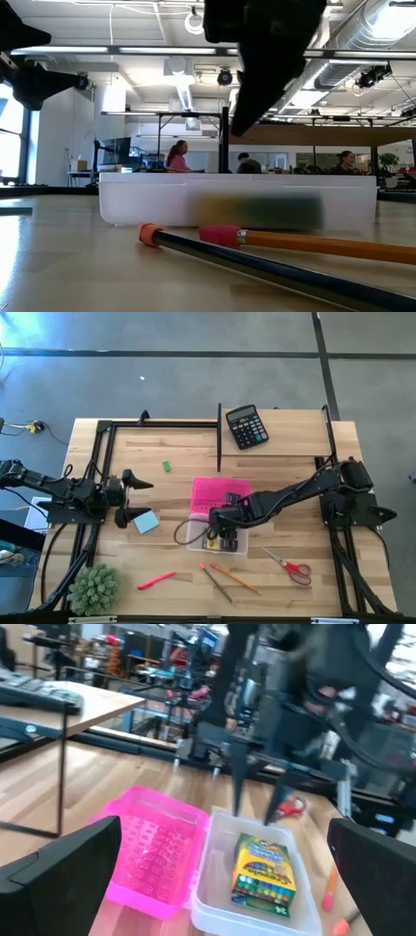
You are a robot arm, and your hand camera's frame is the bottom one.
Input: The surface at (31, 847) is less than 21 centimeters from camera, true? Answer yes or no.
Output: No
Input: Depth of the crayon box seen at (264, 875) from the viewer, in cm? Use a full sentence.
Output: In this image, the depth of the crayon box seen at (264, 875) is roughly 33.6 centimeters.
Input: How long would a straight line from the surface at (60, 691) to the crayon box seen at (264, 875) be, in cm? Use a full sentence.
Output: A string stretched from the surface at (60, 691) to the crayon box seen at (264, 875) would measure 38.4 centimeters.
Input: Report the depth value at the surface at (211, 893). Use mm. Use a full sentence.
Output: Seen from the camera, the surface at (211, 893) lies at a depth of 332 millimeters.
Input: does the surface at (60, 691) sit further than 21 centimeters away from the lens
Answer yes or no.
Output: Yes
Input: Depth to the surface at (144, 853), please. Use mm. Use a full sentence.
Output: The surface at (144, 853) appears at a camera distance of 365 millimeters.
